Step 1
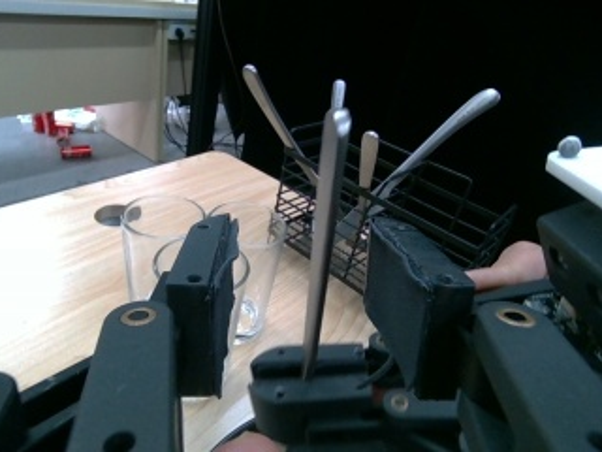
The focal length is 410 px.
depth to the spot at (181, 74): 191.1 centimeters.
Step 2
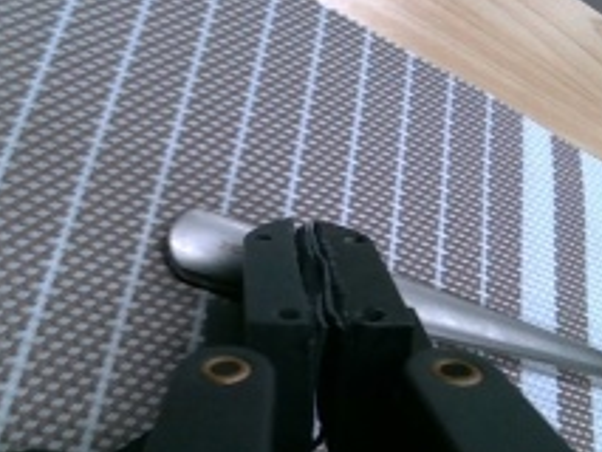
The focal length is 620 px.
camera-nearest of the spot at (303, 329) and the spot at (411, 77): The spot at (303, 329).
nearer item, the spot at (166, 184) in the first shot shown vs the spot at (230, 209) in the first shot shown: The spot at (230, 209) in the first shot shown.
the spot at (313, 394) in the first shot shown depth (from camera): 12.8 centimeters.
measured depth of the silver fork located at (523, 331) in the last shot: 13.8 centimeters.
